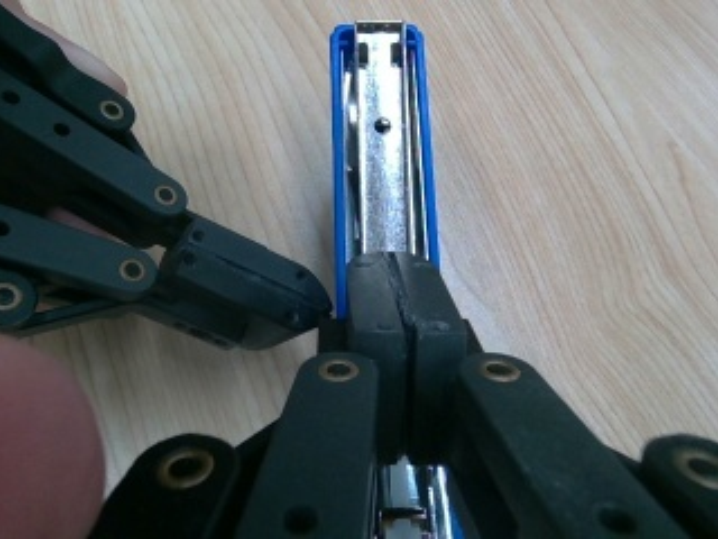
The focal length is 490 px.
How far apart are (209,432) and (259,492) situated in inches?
3.80

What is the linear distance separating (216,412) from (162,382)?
0.062 ft

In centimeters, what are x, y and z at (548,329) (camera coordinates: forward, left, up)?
(15.3, -5.9, -1.9)

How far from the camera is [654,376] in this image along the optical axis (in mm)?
148

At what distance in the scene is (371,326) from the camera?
7.6 cm

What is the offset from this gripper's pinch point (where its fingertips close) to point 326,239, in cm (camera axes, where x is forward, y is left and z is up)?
(5.1, 1.7, 1.9)

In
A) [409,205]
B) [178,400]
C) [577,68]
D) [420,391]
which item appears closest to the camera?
[420,391]

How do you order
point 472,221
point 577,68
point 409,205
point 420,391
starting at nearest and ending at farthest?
point 420,391 → point 409,205 → point 472,221 → point 577,68

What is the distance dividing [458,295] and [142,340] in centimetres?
10.0

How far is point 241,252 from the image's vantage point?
0.111 meters

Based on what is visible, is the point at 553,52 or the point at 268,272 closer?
the point at 268,272

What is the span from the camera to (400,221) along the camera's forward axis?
10.2cm

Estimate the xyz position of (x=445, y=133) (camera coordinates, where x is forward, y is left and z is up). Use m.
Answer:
(0.182, -0.032, 0.051)

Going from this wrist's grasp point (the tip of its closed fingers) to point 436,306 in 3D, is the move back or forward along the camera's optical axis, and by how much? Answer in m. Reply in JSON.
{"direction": "back", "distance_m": 0.035}

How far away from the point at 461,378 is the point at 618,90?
0.172m

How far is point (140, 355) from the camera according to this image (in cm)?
14.6

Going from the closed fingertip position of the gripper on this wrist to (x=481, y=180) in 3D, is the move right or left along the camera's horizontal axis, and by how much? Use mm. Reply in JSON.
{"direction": "right", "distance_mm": 37}

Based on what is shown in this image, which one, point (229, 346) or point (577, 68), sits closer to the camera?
point (229, 346)

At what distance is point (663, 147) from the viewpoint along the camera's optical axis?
18.2 cm

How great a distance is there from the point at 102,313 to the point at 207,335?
0.023 meters

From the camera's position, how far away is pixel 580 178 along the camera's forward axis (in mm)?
176

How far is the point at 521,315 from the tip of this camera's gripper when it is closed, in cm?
6.2

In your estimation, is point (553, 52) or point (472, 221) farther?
point (553, 52)

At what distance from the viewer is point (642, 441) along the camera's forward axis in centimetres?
14.0

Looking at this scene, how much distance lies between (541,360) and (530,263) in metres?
0.032

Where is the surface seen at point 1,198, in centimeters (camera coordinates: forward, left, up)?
(11.0, 8.3, 1.6)

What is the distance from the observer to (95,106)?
0.103 metres
